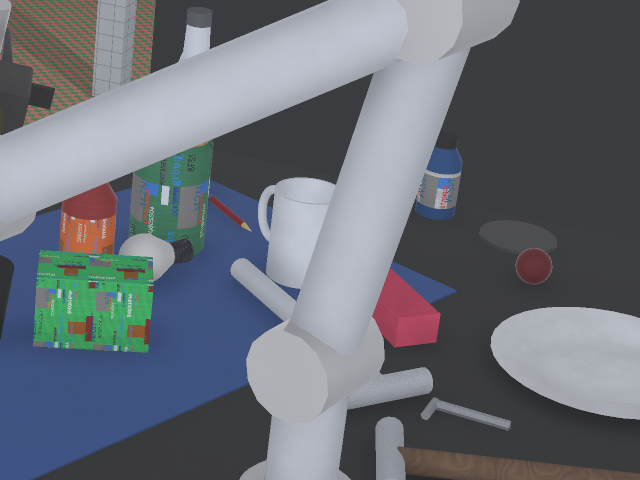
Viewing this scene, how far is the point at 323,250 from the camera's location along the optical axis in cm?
133.4

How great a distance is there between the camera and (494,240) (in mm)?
2081

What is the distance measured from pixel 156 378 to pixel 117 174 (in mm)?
468

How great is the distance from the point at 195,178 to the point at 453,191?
38.7 centimetres

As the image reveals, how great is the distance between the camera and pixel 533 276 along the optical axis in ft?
6.43

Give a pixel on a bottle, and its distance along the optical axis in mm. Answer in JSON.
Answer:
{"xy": [440, 180], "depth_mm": 2109}

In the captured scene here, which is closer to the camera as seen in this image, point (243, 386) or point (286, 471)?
point (286, 471)

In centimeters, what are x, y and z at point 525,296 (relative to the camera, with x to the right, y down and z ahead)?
(23.7, 6.5, 195.1)

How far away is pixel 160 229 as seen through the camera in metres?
1.90

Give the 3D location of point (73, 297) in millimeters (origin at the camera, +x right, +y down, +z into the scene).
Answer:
(-245, 57, 1680)

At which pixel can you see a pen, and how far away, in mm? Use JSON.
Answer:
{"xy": [228, 212], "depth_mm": 2052}

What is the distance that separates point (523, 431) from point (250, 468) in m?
0.32

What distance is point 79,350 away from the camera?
1703mm

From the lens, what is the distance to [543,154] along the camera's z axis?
2.20m

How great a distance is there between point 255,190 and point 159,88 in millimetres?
931

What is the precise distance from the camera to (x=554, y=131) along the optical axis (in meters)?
2.18

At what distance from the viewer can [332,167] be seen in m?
2.29

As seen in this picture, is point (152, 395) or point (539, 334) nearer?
point (152, 395)

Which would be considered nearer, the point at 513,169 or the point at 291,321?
the point at 291,321
